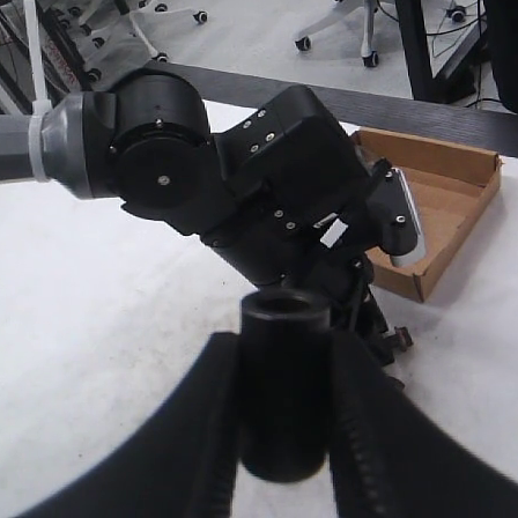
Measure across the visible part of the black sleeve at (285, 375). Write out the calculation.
True size ~ 3.7 cm
Edge pixels: (285, 288), (285, 482)
Size in the image = 482 - 288 = 194 px
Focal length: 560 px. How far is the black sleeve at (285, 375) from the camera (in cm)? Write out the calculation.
Distance = focal length * true size / size in the image = 560 * 3.7 / 194 = 10.7 cm
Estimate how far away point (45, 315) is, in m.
0.617
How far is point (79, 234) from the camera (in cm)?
69.8
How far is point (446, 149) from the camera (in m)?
0.551
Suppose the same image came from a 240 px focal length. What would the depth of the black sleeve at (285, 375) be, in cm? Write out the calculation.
Distance = focal length * true size / size in the image = 240 * 3.7 / 194 = 4.6 cm
